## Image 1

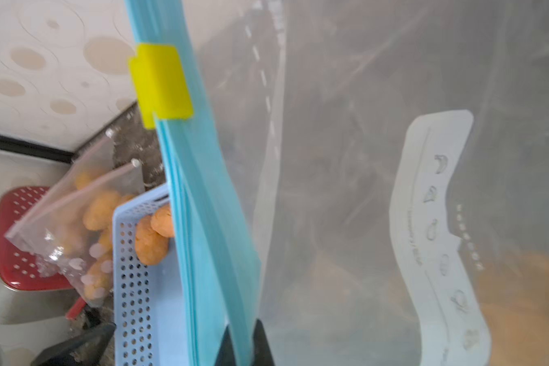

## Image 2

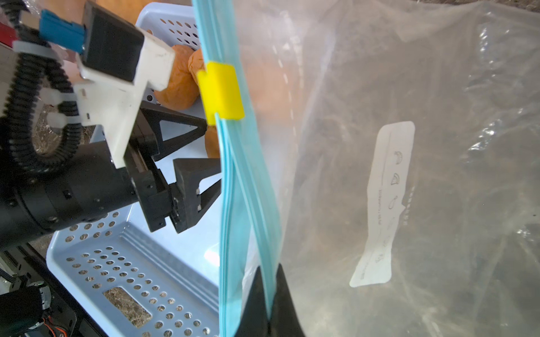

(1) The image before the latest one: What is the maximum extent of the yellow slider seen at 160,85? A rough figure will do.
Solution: around 19 mm
